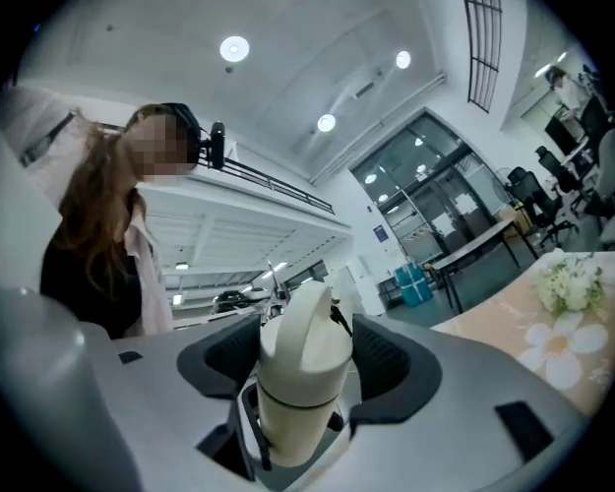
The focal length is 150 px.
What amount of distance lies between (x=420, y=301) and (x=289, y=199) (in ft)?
10.86

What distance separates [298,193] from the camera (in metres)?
3.83

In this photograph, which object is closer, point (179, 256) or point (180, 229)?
point (180, 229)

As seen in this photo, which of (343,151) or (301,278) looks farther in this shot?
(301,278)

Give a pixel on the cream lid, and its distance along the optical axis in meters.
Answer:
(301, 357), 0.066 meters

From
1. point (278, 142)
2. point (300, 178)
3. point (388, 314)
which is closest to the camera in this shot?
point (388, 314)

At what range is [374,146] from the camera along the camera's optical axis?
4034 mm

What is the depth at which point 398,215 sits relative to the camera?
12.430 ft

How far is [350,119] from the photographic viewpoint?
11.665 feet

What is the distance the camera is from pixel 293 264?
5335mm

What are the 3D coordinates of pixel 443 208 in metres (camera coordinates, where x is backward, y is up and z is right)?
(-3.057, 0.978, 3.599)

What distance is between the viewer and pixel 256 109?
277.6 cm

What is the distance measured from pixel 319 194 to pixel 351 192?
4.006 ft

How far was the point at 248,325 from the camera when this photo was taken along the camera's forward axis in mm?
77

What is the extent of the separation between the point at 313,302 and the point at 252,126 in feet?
15.08

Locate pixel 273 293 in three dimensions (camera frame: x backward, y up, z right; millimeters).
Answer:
(-1704, -570, -409)

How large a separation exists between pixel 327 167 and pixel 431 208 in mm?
3463

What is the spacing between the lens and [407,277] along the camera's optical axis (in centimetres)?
275.9
